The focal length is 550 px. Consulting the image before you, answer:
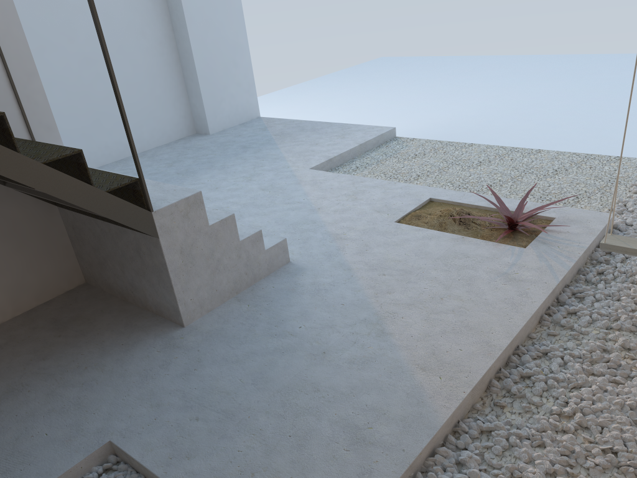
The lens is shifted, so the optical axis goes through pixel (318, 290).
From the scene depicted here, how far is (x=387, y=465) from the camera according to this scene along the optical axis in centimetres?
218

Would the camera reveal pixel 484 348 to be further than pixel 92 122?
No

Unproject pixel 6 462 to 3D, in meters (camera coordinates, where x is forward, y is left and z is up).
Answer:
(2.44, 1.39, -0.76)

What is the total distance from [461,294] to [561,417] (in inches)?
38.2

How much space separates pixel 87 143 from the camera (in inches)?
254

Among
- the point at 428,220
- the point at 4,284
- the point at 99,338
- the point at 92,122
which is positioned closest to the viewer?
the point at 99,338

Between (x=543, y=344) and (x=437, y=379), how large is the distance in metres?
0.68

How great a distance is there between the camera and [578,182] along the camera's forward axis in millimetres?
4760

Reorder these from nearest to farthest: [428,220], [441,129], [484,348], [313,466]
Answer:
[313,466], [484,348], [428,220], [441,129]

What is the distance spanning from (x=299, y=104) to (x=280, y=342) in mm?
10157

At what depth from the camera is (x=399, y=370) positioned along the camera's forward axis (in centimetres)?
268

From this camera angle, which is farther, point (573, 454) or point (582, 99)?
point (582, 99)

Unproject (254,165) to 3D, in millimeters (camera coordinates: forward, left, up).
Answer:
(5919, 687, 1347)

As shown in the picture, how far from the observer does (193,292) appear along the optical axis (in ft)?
10.6

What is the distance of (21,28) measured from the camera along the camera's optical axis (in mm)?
3226

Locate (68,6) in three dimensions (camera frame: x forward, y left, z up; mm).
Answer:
(5926, 2702, 3067)

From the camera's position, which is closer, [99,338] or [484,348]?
[484,348]

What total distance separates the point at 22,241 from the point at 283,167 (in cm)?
288

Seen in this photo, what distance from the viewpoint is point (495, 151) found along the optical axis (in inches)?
226

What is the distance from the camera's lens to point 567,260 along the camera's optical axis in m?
3.40

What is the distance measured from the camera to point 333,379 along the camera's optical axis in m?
2.67

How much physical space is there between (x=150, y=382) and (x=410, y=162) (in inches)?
154

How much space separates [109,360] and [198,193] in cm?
105
